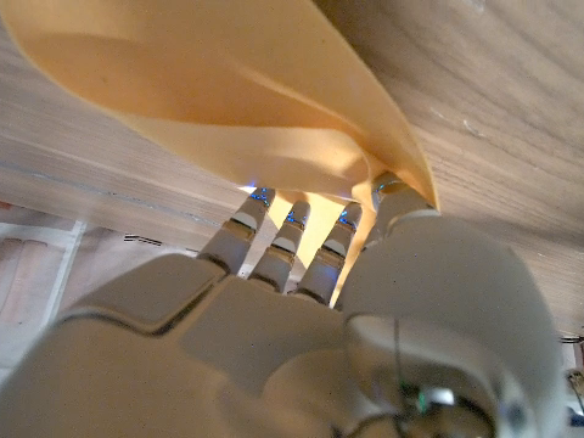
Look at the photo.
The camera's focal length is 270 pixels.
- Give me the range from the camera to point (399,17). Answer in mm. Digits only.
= 73
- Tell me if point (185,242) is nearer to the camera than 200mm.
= no
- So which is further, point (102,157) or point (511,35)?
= point (102,157)
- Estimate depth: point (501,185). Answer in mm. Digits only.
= 127
